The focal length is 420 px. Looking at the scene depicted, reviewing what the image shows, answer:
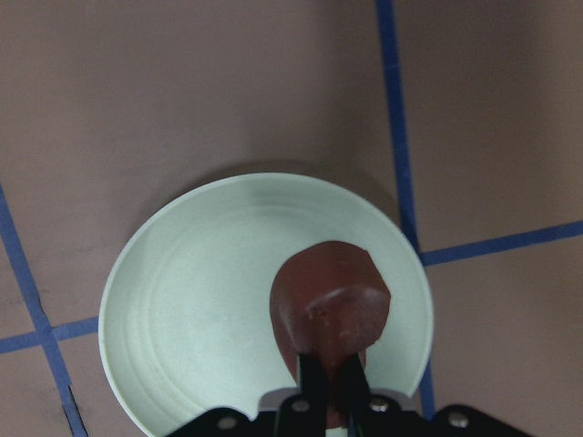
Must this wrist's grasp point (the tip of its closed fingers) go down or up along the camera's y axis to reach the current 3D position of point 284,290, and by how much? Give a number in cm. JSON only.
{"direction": "up", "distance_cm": 3.2}

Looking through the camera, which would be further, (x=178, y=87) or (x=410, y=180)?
(x=410, y=180)

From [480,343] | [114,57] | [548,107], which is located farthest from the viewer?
[480,343]

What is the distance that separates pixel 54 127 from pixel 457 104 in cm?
23.6

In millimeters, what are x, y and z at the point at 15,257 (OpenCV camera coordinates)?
(-170, 24, 256)

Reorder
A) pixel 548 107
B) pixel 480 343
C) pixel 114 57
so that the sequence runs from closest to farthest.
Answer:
pixel 114 57, pixel 548 107, pixel 480 343

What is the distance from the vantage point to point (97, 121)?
24.1cm

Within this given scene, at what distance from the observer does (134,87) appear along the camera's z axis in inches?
9.39

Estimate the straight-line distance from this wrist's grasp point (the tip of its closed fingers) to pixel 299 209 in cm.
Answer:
11.5

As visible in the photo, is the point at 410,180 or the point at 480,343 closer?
the point at 410,180

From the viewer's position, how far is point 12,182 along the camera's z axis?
24.6 centimetres

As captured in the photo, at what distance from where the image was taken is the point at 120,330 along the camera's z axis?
0.833ft

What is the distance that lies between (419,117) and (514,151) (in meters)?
0.065

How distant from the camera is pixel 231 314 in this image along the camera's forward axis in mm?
270

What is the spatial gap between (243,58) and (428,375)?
0.241 m

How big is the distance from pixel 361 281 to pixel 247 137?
0.139 meters

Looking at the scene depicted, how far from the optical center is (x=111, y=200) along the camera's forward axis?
252 mm

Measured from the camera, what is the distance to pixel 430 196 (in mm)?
265

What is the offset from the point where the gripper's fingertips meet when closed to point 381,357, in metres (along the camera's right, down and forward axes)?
(0.045, 0.034, 0.118)

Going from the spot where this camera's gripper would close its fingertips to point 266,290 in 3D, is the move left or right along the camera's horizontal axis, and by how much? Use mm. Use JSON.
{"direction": "left", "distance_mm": 30}

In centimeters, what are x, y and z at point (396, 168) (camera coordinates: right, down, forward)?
(6.2, -3.0, 25.9)

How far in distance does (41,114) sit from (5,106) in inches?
0.77

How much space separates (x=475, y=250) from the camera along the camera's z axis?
275 mm

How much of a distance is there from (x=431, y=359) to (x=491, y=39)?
20.8 centimetres

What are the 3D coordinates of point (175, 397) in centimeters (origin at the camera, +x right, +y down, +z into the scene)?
(-7.9, 11.8, 27.6)

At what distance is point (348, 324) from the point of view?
14.0cm

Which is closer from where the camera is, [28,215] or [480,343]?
[28,215]
